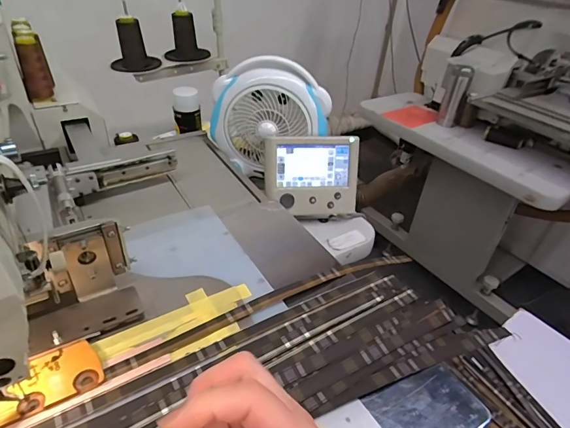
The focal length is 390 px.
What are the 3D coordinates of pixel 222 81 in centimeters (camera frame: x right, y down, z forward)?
(-13.3, -28.3, 83.4)

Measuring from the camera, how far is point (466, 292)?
61.94 inches

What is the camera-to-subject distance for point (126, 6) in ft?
2.831

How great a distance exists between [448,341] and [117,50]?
0.893 meters

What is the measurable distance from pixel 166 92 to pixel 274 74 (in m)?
0.316

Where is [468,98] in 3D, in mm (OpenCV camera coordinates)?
(646, -407, 1378)

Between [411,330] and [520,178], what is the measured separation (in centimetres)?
82.6

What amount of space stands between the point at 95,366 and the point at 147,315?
8.2 centimetres

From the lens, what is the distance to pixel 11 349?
30.6 cm

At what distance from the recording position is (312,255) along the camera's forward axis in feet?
1.963

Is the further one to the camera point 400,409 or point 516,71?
point 516,71

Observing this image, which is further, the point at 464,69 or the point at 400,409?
the point at 464,69

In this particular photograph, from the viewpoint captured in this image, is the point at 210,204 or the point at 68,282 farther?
the point at 210,204

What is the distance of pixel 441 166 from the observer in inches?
54.24

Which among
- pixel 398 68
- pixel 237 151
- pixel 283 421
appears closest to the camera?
pixel 283 421

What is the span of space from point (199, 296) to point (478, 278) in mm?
1350

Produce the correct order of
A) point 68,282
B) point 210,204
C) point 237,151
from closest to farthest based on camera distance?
1. point 68,282
2. point 210,204
3. point 237,151

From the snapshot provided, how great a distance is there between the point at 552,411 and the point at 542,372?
0.298 feet

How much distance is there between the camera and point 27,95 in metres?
0.734

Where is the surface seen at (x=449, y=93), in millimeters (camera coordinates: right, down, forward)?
(591, -434, 1406)

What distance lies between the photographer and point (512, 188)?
111.9cm

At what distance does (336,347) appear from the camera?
455 millimetres

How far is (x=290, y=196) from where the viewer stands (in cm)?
82.2
